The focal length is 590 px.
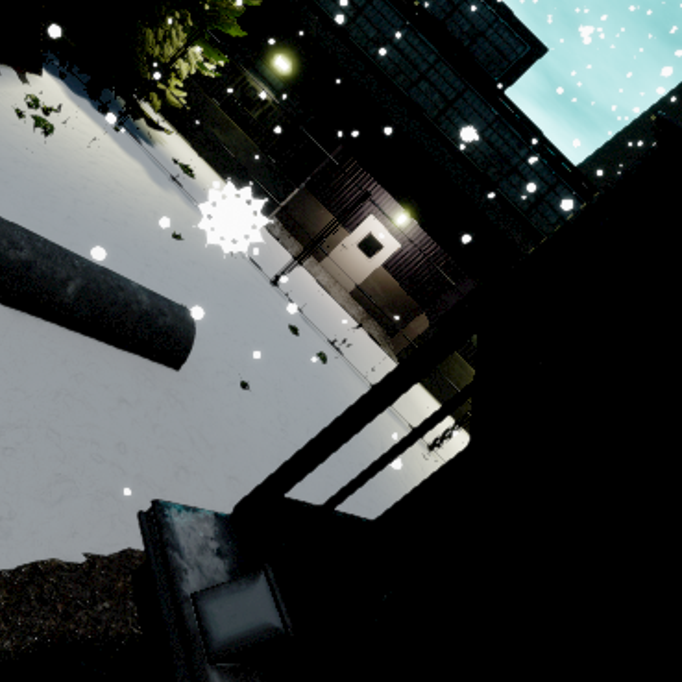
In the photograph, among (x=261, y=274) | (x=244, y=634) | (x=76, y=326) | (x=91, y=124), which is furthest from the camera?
(x=261, y=274)

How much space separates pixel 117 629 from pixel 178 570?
6.24 ft

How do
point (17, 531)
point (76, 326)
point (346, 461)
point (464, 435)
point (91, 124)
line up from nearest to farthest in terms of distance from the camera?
point (17, 531), point (76, 326), point (346, 461), point (91, 124), point (464, 435)

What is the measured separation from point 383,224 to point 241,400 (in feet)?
43.2

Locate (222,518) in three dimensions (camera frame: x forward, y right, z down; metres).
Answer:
(3.27, -0.64, 0.93)

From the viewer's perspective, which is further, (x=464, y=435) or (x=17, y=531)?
(x=464, y=435)

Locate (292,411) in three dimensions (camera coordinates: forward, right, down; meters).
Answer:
(9.64, -0.80, 1.07)

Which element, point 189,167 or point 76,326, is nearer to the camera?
point 76,326

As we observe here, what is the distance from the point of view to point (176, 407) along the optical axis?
686cm

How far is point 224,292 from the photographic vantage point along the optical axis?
10.9m

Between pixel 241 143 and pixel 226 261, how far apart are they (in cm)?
707

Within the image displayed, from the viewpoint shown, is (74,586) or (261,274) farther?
(261,274)

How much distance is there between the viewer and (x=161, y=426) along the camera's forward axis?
20.9 feet

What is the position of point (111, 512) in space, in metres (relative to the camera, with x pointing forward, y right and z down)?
(4.94, -1.90, 1.40)

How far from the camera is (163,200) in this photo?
464 inches

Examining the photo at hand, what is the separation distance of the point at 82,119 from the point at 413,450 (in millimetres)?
9991

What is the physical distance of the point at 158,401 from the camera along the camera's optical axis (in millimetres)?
6611

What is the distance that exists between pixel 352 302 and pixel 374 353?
3.33 m

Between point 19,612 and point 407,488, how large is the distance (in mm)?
8497

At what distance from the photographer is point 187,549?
9.43ft

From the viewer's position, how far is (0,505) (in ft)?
13.4

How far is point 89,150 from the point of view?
33.7 feet

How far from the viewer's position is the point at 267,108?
1754 centimetres
